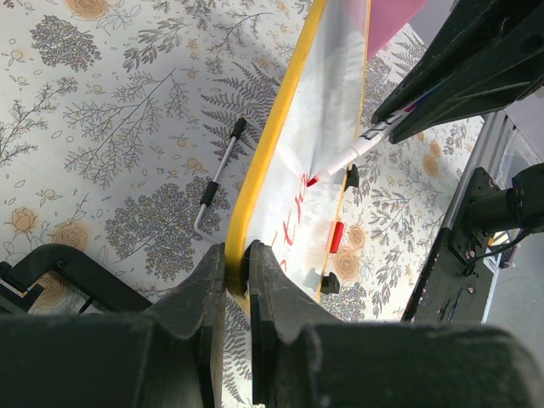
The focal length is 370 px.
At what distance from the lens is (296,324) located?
34 mm

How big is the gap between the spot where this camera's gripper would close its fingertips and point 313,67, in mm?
106

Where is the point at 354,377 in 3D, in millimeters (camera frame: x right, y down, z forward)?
(7, 15, 31)

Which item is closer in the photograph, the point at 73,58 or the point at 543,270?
the point at 73,58

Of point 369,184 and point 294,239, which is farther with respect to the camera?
point 369,184

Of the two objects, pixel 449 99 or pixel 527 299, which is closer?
pixel 449 99

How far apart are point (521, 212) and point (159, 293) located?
1.655 feet

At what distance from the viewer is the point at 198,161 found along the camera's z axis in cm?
38.7

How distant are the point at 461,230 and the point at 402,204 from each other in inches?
4.63

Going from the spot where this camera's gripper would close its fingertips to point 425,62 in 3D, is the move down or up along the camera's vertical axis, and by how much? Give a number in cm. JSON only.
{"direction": "up", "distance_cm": 9.7}

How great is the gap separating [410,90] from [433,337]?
207 millimetres

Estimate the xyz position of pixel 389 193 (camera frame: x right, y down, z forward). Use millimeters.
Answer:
(168, -15, 538)

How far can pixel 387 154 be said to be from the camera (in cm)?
56.0

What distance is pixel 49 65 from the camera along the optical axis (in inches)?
13.02

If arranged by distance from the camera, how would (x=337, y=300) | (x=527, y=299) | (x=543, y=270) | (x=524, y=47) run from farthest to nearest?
(x=543, y=270) > (x=527, y=299) > (x=337, y=300) > (x=524, y=47)

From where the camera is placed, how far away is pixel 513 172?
751mm

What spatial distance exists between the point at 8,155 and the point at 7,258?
8.8 centimetres

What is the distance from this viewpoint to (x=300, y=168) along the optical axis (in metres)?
0.205

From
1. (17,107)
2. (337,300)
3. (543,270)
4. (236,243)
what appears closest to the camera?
(236,243)

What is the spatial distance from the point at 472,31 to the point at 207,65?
1.004 ft

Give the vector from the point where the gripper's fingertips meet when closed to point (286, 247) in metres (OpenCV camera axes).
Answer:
(0.020, 0.004, 0.055)

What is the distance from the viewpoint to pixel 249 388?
0.346m

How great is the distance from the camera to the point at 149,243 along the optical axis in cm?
33.5

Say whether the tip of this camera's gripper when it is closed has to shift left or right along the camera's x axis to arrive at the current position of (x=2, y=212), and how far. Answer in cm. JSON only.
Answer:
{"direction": "left", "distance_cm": 20.5}

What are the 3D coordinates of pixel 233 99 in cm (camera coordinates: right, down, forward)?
(-4.7, -12.5, 43.6)

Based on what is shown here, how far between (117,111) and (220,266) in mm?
302

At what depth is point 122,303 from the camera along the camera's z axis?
287 millimetres
